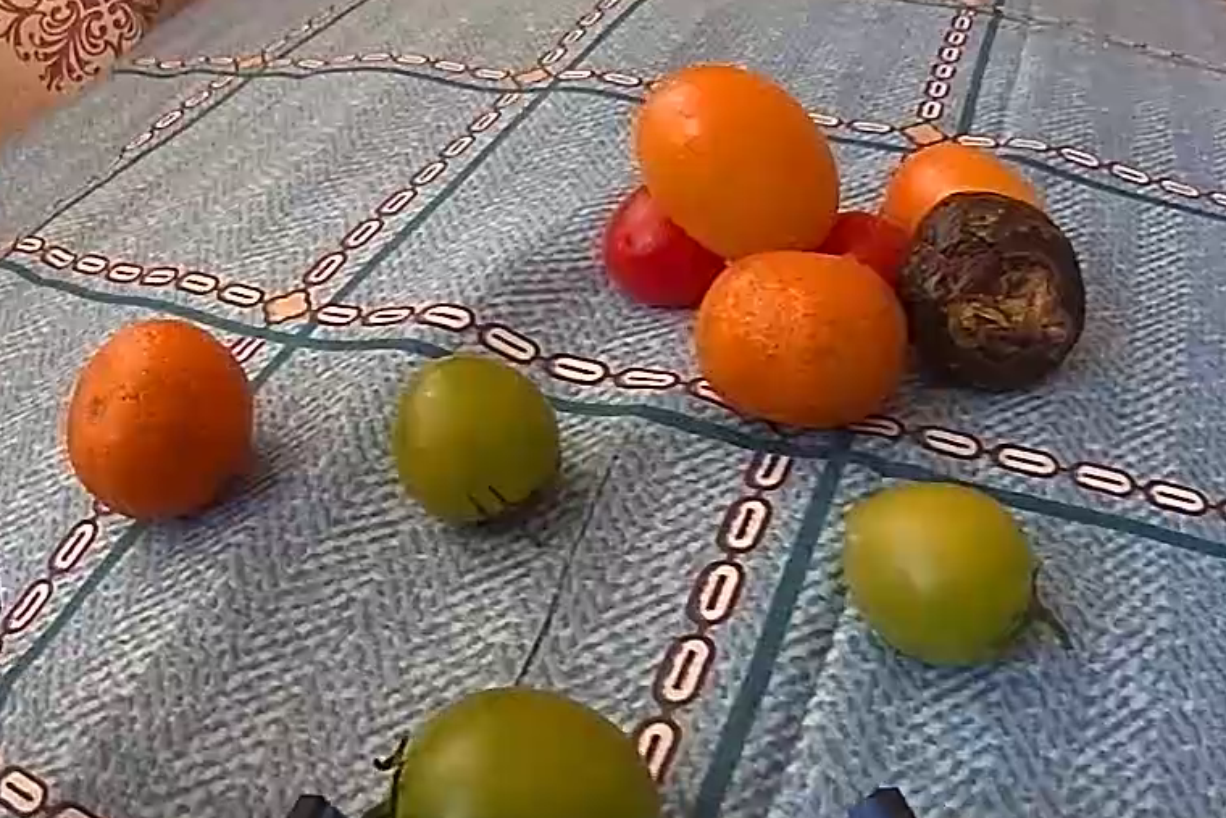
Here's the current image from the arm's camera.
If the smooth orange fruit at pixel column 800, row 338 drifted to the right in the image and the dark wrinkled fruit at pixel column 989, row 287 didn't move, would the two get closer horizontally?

yes

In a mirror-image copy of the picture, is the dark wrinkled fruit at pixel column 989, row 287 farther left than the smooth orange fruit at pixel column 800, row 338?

yes

